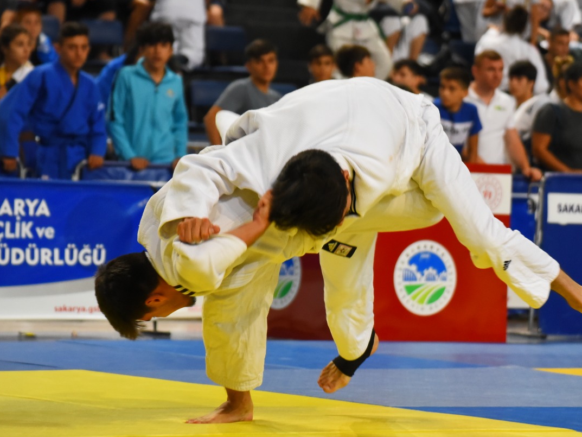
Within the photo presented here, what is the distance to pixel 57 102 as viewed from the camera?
48.0ft

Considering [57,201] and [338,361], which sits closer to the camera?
[338,361]

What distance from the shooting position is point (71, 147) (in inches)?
585

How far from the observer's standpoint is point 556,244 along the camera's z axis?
1416 centimetres

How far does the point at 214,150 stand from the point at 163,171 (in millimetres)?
8263

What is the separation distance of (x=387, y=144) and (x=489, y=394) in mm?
2447

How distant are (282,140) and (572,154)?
972cm

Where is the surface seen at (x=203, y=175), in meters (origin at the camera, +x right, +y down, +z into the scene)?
(-0.27, -0.13, 6.25)

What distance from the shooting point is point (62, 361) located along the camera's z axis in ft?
35.0

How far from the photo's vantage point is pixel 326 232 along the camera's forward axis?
6238mm

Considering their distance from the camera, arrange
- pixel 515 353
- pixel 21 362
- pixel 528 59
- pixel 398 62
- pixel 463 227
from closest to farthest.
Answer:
pixel 463 227 < pixel 21 362 < pixel 515 353 < pixel 398 62 < pixel 528 59

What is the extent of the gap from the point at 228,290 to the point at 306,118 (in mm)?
632

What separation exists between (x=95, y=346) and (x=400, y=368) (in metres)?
2.22

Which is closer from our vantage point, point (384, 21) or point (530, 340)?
point (530, 340)

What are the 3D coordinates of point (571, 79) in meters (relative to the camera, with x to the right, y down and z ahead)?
(2.15, -1.06, 15.80)

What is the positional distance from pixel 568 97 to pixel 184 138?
3002 millimetres

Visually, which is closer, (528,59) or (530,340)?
(530,340)

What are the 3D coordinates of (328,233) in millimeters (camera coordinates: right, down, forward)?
(115, 47, 6359)

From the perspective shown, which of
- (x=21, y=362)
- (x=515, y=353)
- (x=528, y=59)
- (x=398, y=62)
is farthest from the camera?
(x=528, y=59)

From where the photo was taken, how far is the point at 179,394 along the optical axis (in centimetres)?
851

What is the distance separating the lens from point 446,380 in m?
9.88

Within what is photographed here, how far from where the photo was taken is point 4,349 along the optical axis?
11500 mm

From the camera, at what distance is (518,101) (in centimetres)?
1837
